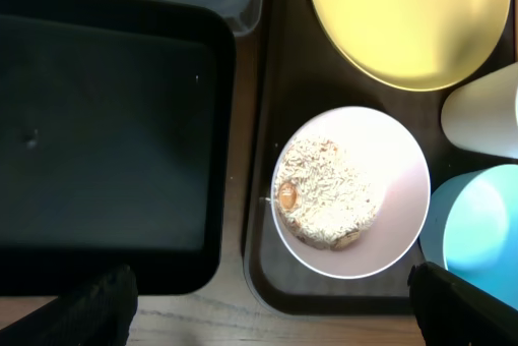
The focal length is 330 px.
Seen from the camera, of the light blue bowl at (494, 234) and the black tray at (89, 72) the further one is the light blue bowl.
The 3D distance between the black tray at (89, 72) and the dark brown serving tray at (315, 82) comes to 168 mm.
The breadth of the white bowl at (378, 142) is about 116 mm.
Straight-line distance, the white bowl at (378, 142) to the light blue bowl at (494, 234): 153 mm.
